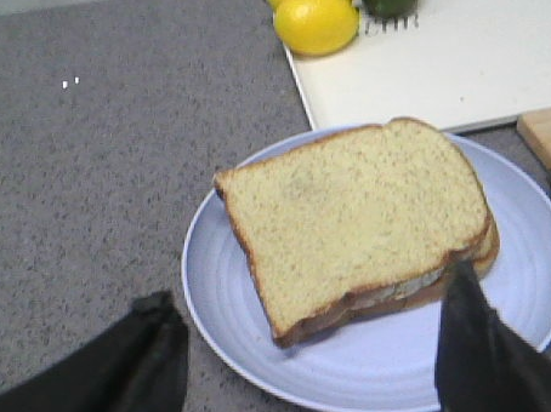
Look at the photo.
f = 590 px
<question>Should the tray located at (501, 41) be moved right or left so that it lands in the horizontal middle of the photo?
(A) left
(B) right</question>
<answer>(A) left</answer>
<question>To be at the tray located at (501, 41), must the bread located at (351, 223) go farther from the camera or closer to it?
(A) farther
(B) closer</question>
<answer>(A) farther</answer>
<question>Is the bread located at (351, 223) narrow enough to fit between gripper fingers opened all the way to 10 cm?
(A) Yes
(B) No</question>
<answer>(B) No</answer>
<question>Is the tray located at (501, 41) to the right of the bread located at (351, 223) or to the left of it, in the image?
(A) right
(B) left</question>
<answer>(A) right</answer>
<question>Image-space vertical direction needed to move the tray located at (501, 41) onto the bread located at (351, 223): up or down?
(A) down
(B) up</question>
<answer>(A) down</answer>
